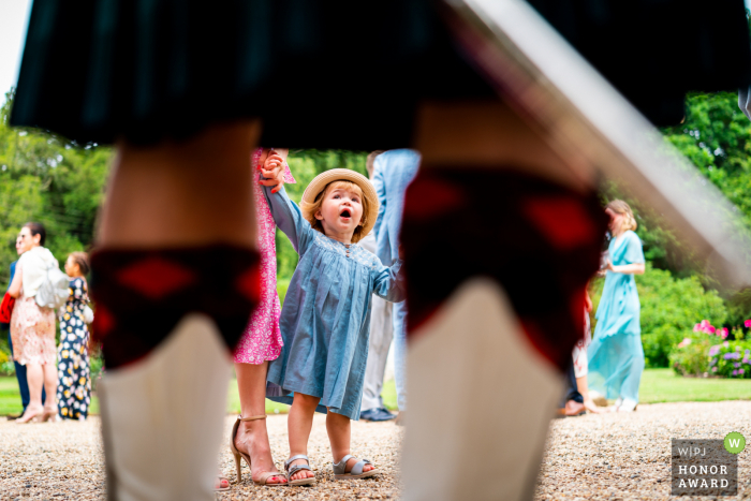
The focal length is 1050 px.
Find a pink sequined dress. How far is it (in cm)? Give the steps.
Position in the image: (269, 305)
Endpoints: (261, 148), (261, 363)
Span in pixels = 363 - 148 = 215 px
Actual span: about 55.7 cm
Depth = focal length * actual span / span in pixels = 1050 * 55.7 / 215 = 272.0 cm
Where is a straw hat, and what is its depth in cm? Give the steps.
Position in the image: (345, 177)
Endpoints: (315, 177), (377, 205)
Span in pixels = sqrt((377 - 315)^2 + (205 - 177)^2) = 68 px
Actual span: about 19.5 cm
Depth = focal length * actual span / span in pixels = 1050 * 19.5 / 68 = 301.1 cm
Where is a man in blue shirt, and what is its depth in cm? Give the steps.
Position in the image: (388, 241)
Endpoints: (391, 151), (399, 422)
Span in pixels = sqrt((399 - 391)^2 + (422 - 151)^2) = 271 px
Actual span: about 96.8 cm
Depth = focal length * actual span / span in pixels = 1050 * 96.8 / 271 = 375.1 cm
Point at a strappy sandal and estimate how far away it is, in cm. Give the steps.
Position in the image: (247, 458)
Endpoints: (234, 425), (267, 486)
Span in pixels = sqrt((267 - 234)^2 + (486 - 425)^2) = 69 px
Actual span: about 17.4 cm
Depth = focal length * actual span / span in pixels = 1050 * 17.4 / 69 = 264.8 cm
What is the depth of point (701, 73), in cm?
137.8
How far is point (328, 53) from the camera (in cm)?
136.7
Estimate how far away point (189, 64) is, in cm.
138.4
